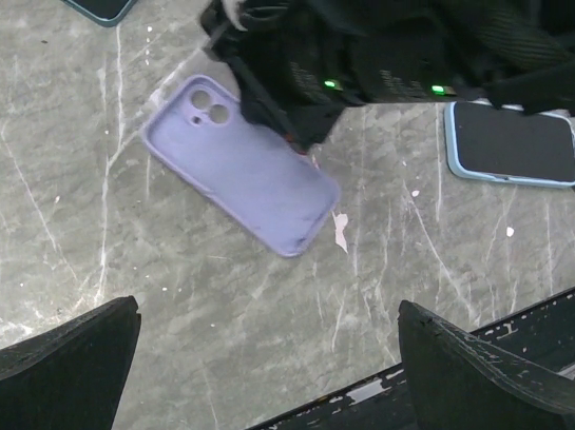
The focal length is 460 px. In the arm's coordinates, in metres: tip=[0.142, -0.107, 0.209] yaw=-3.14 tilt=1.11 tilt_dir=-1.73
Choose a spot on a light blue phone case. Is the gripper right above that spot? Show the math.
Light blue phone case: pixel (455, 165)
Going straight down, the gripper lands at: (192, 329)
Gap right in the picture ~ 0.229 m
Gap up in the picture ~ 0.154 m
Picture right, in the arm's axes = (cos(yaw), sin(yaw)) = (cos(-3.14), sin(-3.14)) = (-1.000, -0.002)
Picture up, in the arm's axes = (-sin(yaw), cos(yaw)) = (0.002, -1.000)
Move = gap right * picture right + gap up * picture up = 0.229 * (-1.000, -0.002) + 0.154 * (0.002, -1.000) = (-0.229, -0.154) m
New position = tip + move = (0.142, -0.107) + (-0.229, -0.154) = (-0.087, -0.261) m
Length of the move = sqrt((-0.229)**2 + (-0.154)**2) = 0.276 m
Lined up (within 0.02 m)? 0.276 >= 0.02, so no
